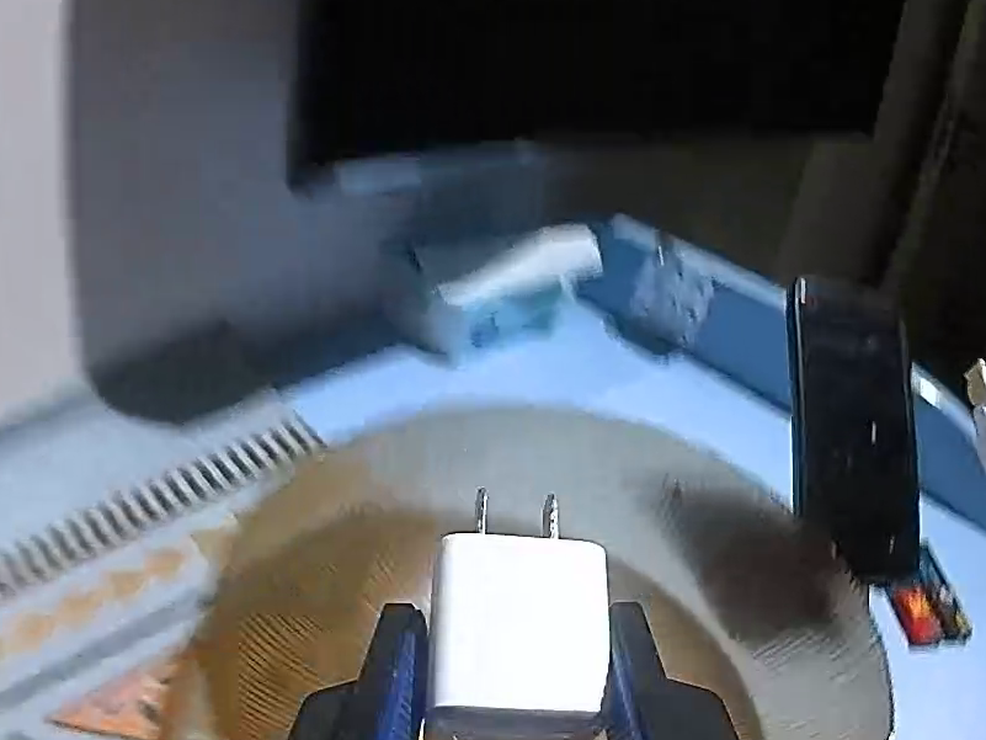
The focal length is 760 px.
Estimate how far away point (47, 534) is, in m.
0.347
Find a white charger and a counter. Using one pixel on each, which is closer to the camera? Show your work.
White charger: pixel (518, 640), depth ≈ 10.7 cm
Counter: pixel (984, 693), depth ≈ 36.0 cm
Comparison: 10.7 < 36.0
Closer: white charger
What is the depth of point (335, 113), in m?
0.342
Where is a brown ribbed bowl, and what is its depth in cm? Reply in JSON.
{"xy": [319, 546], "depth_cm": 32.3}
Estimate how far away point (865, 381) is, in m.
0.377
